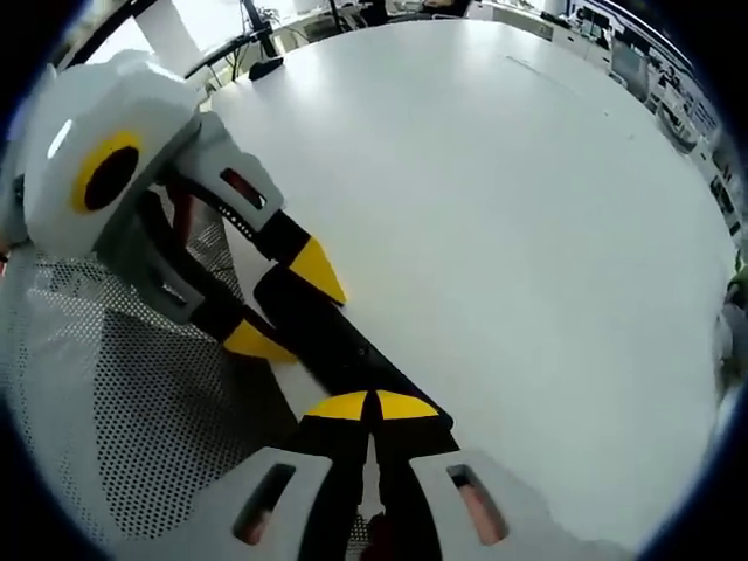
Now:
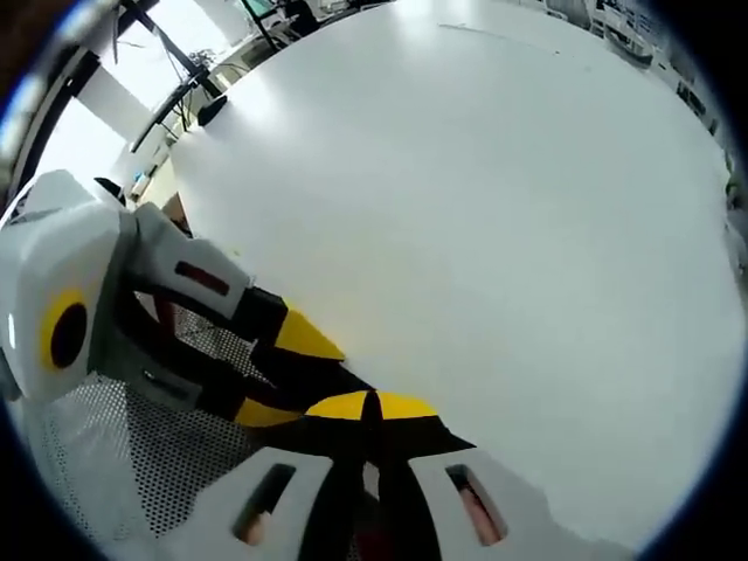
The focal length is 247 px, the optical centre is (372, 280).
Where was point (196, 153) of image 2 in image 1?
[239, 103]
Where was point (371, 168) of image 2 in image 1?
[400, 165]
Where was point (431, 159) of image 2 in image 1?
[458, 174]
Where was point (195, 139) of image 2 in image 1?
[240, 91]
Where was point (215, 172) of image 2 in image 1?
[251, 126]
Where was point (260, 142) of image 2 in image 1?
[302, 111]
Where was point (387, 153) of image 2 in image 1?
[419, 157]
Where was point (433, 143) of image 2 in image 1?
[463, 160]
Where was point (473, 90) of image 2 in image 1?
[515, 124]
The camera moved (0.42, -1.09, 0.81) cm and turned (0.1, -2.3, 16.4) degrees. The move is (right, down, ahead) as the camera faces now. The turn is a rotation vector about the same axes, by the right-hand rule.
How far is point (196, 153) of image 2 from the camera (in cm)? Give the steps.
Same point in image 1: (239, 103)
Lens distortion: too large to triangulate
Depth by eye ~ 33.0 cm
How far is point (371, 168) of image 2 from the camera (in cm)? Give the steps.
Same point in image 1: (400, 165)
Lens distortion: too large to triangulate
Depth by eye ~ 18.5 cm
